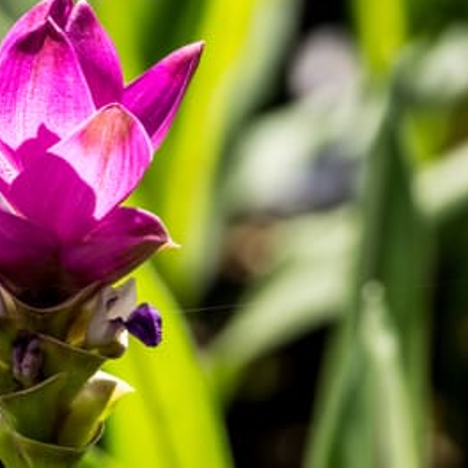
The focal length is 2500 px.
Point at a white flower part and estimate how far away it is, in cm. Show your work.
Position in the image: (110, 312)
Edges: (91, 346), (130, 279)
Apparent size = sqrt((130 - 91)^2 + (346 - 279)^2) = 78 px
Real size ≈ 1.4 cm
Distance = focal length * real size / apparent size = 2500 * 1.4 / 78 = 44.9 cm
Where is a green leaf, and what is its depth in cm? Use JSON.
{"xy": [234, 55], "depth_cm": 110.6}
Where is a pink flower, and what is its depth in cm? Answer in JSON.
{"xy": [59, 149], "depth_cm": 44.3}
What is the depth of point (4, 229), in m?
0.450
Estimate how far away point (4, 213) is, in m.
0.448
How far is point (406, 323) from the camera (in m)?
0.745
